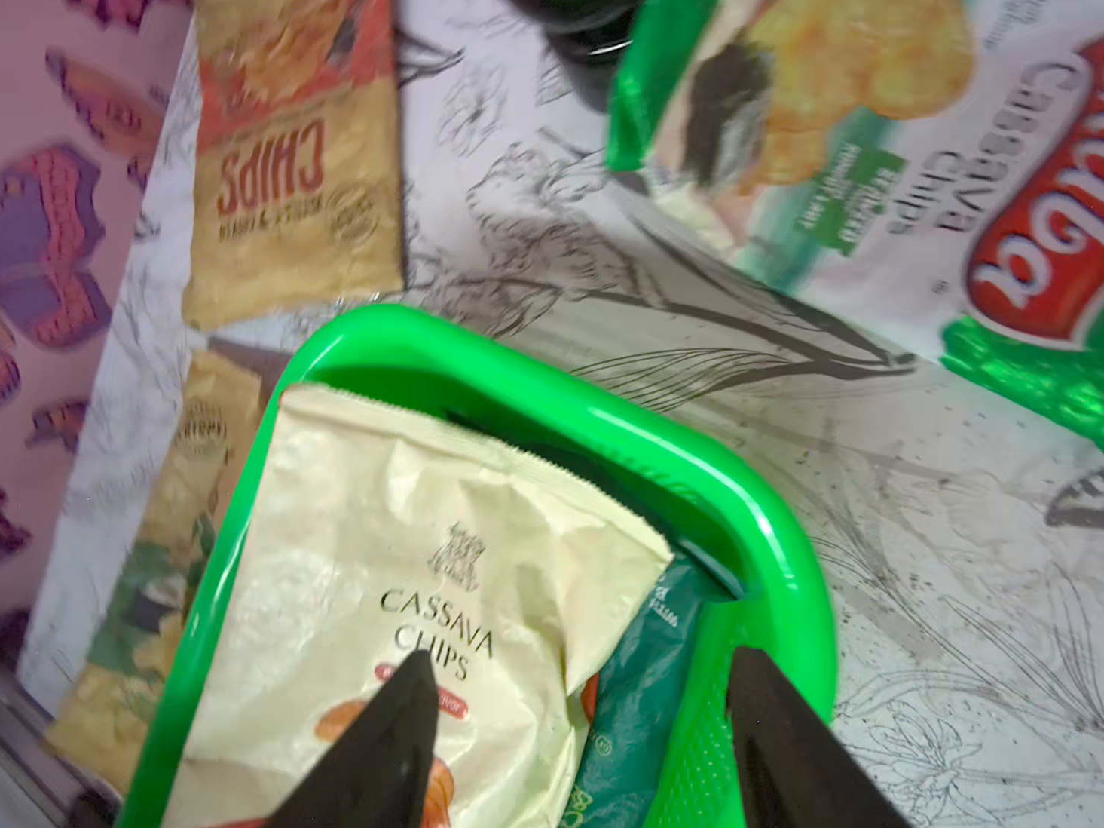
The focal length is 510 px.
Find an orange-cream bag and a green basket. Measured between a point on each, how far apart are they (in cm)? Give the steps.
Orange-cream bag: at (430, 540), depth ≈ 25.1 cm
Green basket: at (390, 354), depth ≈ 24.8 cm
Offset in the image plane ≈ 8.7 cm
Depth offset = 25.1 - 24.8 = 0.3 cm
Total distance = √(offset in the image plane² + depth offset²) = √(8.7² + 0.3²) = 8.7 cm
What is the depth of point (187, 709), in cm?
25.0
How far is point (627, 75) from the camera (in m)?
0.215
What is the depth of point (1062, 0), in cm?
22.8
